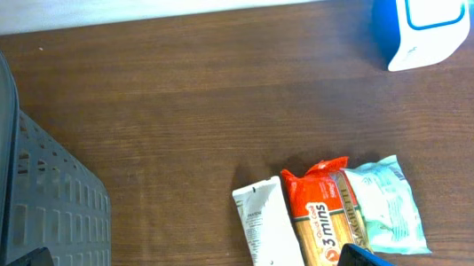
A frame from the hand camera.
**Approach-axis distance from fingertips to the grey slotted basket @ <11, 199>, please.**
Looks like 0.053 m.

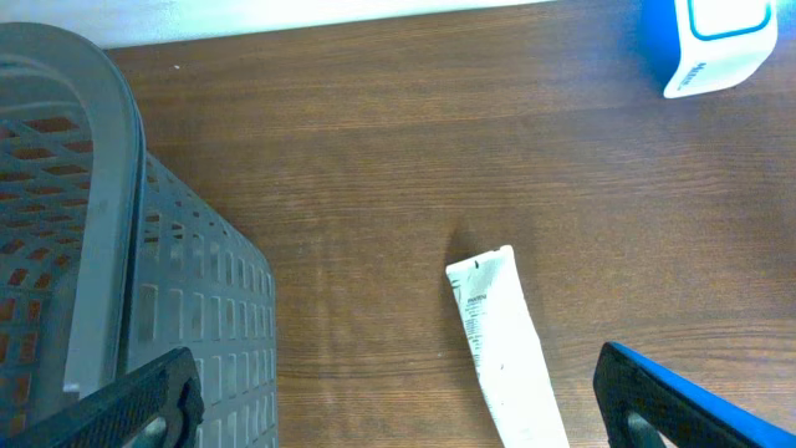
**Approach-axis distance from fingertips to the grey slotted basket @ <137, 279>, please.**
Looks like 0.053 m.

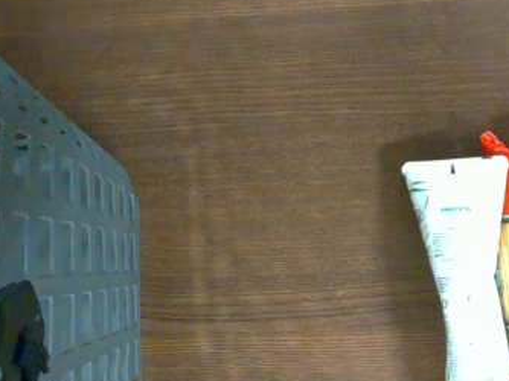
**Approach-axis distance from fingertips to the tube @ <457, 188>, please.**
Looks like 0.246 m.

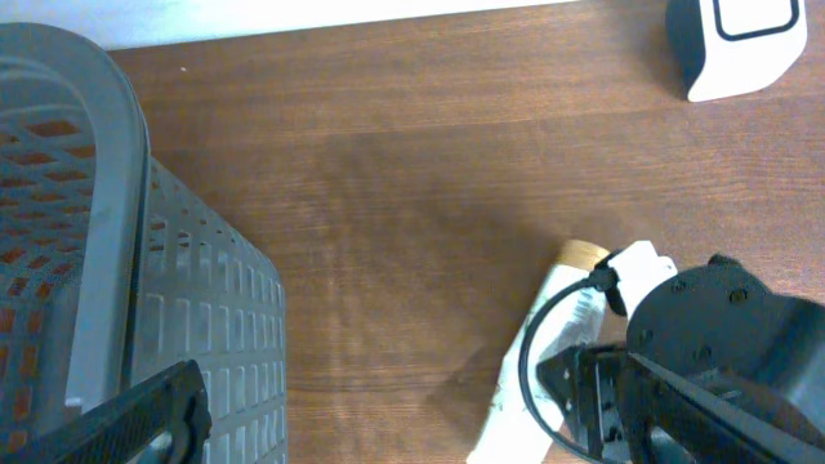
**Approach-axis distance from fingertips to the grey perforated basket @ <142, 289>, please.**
Looks like 0.054 m.

